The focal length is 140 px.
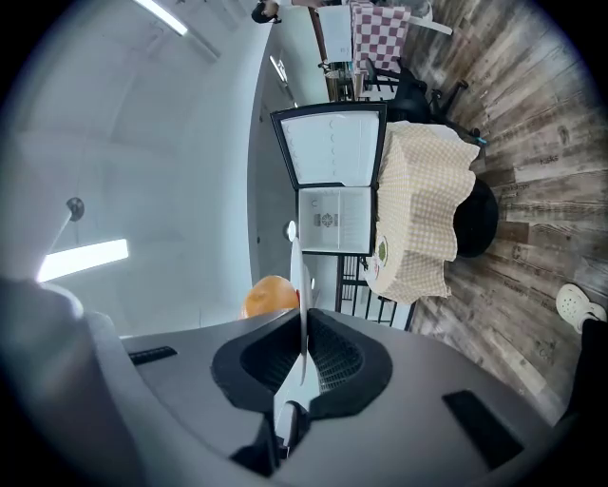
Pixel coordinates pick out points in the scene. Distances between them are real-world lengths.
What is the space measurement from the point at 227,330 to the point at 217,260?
96.07 inches

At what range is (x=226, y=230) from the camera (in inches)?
76.71

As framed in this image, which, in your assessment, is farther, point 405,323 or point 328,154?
point 405,323

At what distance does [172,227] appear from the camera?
2124 mm

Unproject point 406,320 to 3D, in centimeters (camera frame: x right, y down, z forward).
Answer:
(132.7, 103.7, 150.8)

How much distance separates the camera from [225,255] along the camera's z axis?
201.7cm

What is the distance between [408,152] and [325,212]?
2.238ft

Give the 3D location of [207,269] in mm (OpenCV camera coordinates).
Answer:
(-1661, 492, 2158)

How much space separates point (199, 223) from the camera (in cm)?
205.6

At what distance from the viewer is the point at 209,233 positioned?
2.041 meters

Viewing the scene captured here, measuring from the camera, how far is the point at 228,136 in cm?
172.2

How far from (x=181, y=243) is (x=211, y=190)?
122.0 centimetres

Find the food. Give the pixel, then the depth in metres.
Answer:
[269, 296], 0.118 metres

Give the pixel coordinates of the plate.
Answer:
(296, 270)

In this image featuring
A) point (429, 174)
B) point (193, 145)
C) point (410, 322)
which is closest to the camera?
point (429, 174)

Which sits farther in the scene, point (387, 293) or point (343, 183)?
point (343, 183)

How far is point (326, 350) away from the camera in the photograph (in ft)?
0.261

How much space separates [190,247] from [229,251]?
941 mm

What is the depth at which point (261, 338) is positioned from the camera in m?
0.065
